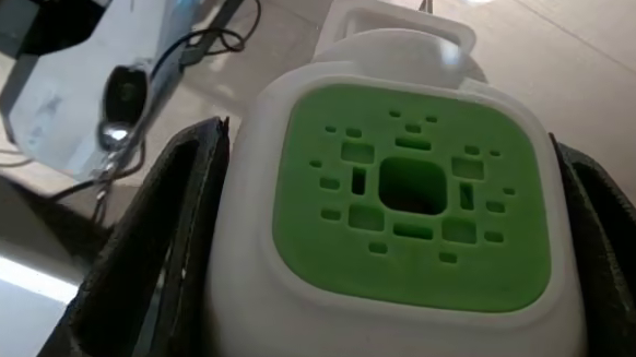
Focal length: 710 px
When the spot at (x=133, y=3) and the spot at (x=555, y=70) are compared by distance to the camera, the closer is the spot at (x=133, y=3).
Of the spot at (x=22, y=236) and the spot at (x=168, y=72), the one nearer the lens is the spot at (x=22, y=236).
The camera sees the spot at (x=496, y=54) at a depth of 122.9 cm.
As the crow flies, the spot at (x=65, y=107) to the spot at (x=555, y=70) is 82.7 cm.
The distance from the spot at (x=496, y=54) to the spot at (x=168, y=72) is 61.4 cm.
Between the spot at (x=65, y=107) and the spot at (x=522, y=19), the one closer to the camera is the spot at (x=65, y=107).
